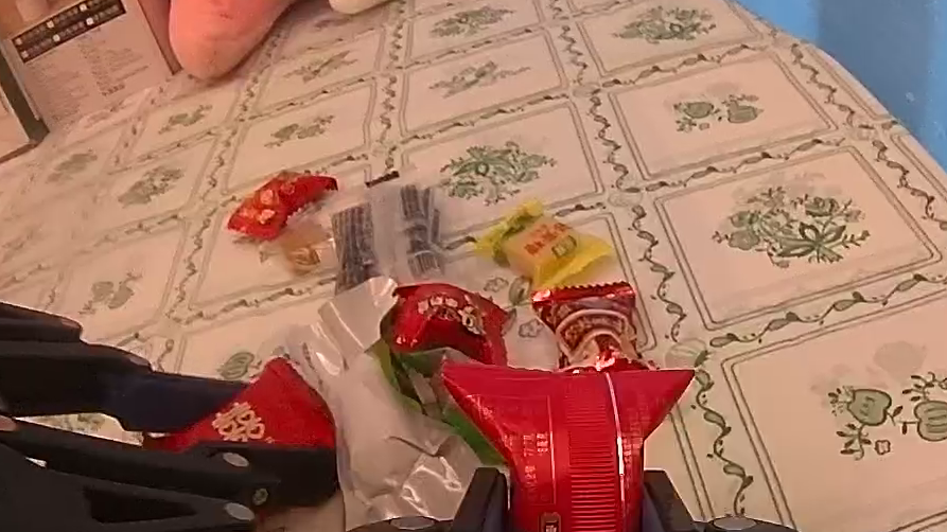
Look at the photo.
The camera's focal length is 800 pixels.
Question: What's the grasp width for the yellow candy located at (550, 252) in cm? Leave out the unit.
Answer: 2.5

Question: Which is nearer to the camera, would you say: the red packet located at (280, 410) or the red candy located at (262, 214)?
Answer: red packet

